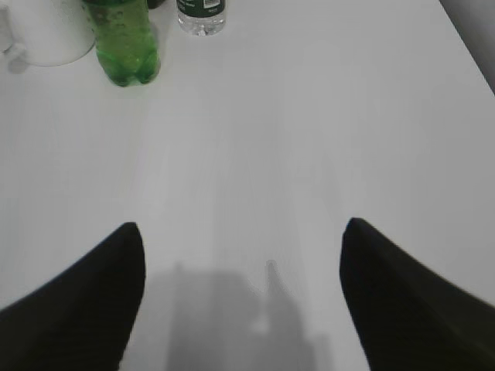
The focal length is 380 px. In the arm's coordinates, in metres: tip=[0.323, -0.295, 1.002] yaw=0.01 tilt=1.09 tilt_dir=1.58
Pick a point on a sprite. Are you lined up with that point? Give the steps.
Sprite: at (122, 43)
Going straight down, the gripper lands at: (241, 363)
Error right in the picture ≈ -0.108 m
Error up in the picture ≈ 0.255 m
Picture right, in the arm's axes = (cos(yaw), sin(yaw)) = (cos(0.01), sin(0.01)) = (1.000, 0.010)
Picture up, in the arm's axes = (-sin(yaw), cos(yaw)) = (-0.010, 1.000)
Move = error right * picture right + error up * picture up = -0.108 * (1.000, 0.010) + 0.255 * (-0.010, 1.000) = (-0.111, 0.254) m
Goal = tip + move = (0.323, -0.295) + (-0.111, 0.254) = (0.212, -0.041) m
Length of the move = sqrt((-0.111)^2 + 0.254^2) = 0.277 m
Lined up (within 0.02 m)? 0.277 >= 0.02, so no
